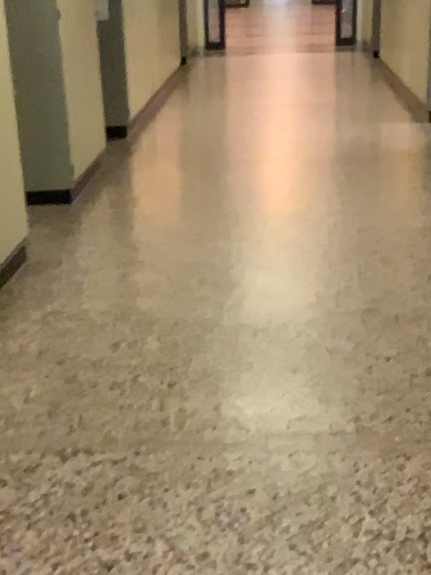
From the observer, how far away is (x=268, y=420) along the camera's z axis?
347cm

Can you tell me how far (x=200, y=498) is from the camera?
297cm

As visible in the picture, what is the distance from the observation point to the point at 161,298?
474 centimetres

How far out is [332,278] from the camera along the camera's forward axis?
492cm

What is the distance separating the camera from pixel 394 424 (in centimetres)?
340

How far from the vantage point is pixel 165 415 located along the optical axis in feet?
11.6

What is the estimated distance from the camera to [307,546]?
106 inches
